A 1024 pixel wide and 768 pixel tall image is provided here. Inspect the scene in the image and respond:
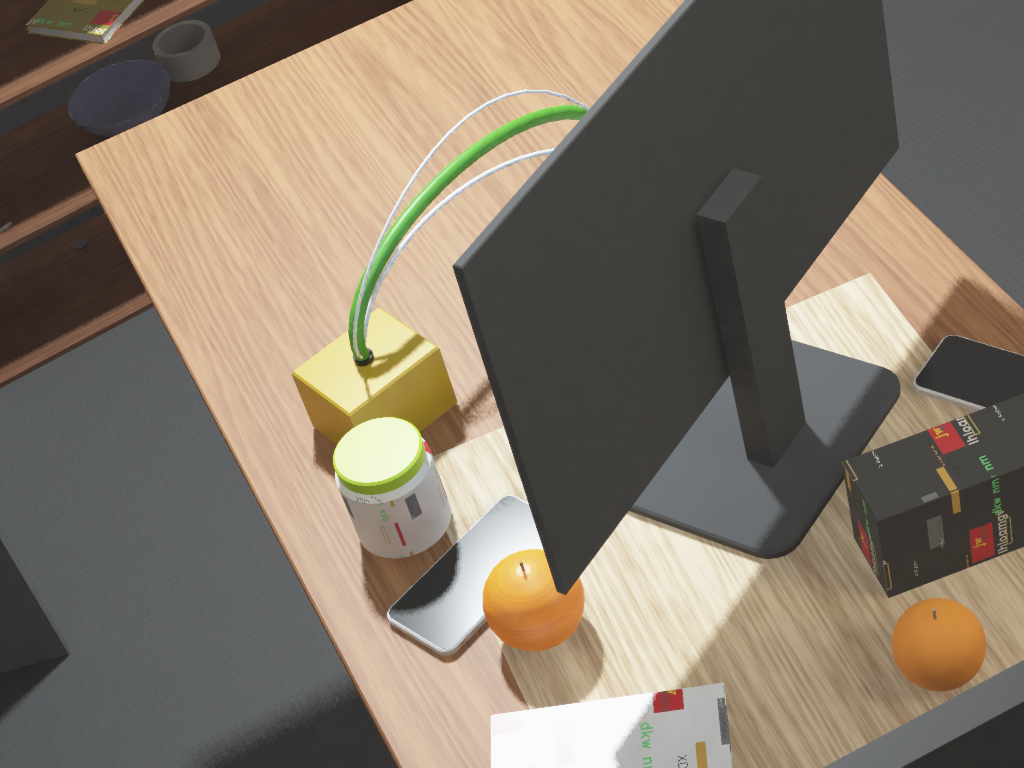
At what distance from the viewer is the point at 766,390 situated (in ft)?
5.563

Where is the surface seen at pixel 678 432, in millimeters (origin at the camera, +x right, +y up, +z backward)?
(128, -37, -1650)

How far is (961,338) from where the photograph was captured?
5.922ft

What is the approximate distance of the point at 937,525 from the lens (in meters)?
1.601

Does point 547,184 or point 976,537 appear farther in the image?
point 976,537

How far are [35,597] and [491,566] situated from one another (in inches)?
46.70

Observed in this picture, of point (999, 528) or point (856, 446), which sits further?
point (856, 446)

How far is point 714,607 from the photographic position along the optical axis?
5.487 ft

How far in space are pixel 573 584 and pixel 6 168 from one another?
192.6 centimetres

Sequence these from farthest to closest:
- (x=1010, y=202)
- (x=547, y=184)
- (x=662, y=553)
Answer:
(x=1010, y=202) > (x=662, y=553) > (x=547, y=184)

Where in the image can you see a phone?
(462, 579)

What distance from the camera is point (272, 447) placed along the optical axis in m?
1.908

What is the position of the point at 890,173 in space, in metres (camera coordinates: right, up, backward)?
(0.559, 0.311, -3.156)

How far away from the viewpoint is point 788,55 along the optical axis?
162.7cm

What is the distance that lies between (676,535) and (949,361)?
0.279m

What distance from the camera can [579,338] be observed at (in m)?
1.488

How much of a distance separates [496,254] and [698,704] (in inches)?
16.55

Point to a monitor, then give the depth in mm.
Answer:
(689, 284), 1598 mm

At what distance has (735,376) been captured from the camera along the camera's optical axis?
5.538 feet
